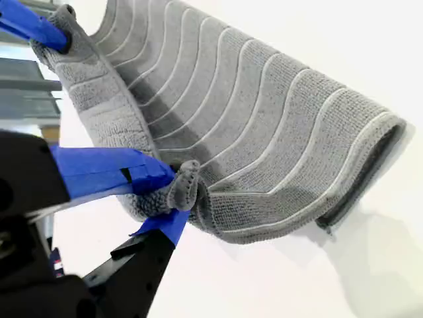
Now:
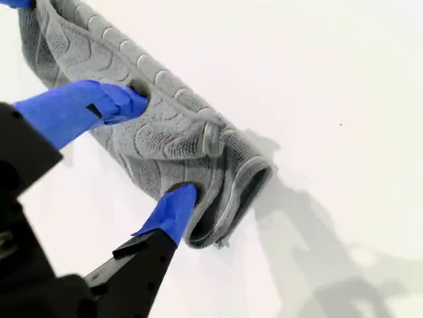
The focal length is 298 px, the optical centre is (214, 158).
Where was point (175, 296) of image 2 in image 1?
[275, 303]
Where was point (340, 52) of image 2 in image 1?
out of view
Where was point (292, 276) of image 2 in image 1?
out of view
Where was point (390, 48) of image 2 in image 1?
out of view
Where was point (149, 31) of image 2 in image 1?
[230, 18]
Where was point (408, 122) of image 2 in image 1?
out of view
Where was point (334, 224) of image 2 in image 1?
out of view
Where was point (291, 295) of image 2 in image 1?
out of view
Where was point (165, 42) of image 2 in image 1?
[250, 25]
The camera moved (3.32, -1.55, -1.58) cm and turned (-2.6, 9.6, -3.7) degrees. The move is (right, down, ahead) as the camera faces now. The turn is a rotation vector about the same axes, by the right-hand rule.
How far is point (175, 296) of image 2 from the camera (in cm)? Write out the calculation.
Same point in image 1: (275, 303)
Lens distortion: small
With the camera's turn undone = (275, 303) rotated by (2.6, -9.6, 3.7) degrees = (215, 286)
Disparity in x = 215 - 175 = 40 px
Pixels from centre = 215 - 214 = 1 px
Depth = (focal length × move right - pixels from centre × move ahead) / disparity = (298 × 3.32 - 1 × (-1.58)) / 40 = (989.36 - (-1.58)) / 40 = 990.94 / 40 = 24.8 cm
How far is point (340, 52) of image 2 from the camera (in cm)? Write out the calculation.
Same point in image 1: out of view, so can't triangulate
Estimated depth ≈ 14.7 cm
